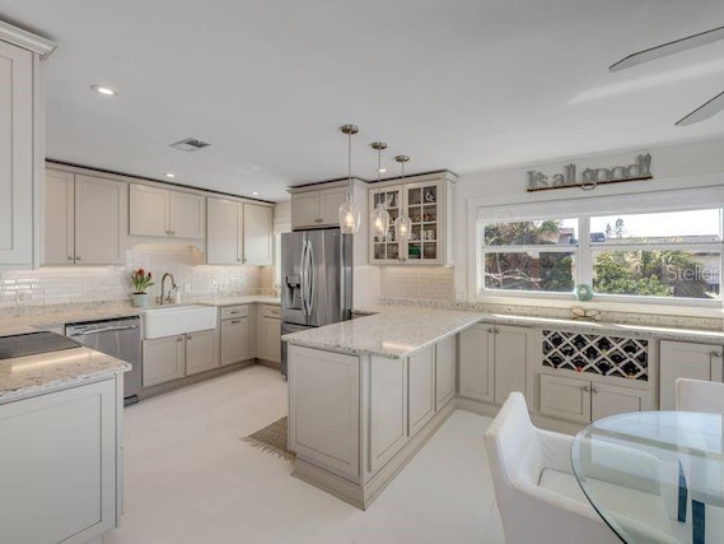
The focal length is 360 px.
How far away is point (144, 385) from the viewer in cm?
371

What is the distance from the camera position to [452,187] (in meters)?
3.97

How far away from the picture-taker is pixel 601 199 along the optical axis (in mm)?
3322

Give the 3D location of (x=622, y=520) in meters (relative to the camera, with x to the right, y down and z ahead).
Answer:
(0.75, 0.72, 1.05)

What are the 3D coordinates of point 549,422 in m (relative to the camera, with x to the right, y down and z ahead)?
(1.66, 1.33, 3.22)

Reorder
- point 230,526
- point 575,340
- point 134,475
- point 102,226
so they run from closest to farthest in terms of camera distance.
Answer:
point 230,526, point 134,475, point 575,340, point 102,226

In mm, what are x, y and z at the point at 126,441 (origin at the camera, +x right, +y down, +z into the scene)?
(-1892, 1360, 2841)

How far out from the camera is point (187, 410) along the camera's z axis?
3466 millimetres

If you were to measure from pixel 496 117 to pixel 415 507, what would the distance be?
254 cm

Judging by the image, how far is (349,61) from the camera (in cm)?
177

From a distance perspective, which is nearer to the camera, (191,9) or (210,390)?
(191,9)

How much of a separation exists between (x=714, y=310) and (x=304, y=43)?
12.0 feet

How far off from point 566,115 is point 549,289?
182cm

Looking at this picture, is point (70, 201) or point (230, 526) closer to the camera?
point (230, 526)

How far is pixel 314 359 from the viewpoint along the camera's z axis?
2.34 metres

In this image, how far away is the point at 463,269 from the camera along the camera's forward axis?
4.02 m

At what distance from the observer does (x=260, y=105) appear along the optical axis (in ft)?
7.33

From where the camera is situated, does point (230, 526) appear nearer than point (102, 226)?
Yes

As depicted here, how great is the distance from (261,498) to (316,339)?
1014 mm

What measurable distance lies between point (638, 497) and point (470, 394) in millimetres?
2354

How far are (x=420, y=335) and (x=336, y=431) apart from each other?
32.7 inches

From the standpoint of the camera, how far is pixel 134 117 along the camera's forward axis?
7.91 feet

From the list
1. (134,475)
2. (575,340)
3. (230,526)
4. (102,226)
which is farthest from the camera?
(102,226)
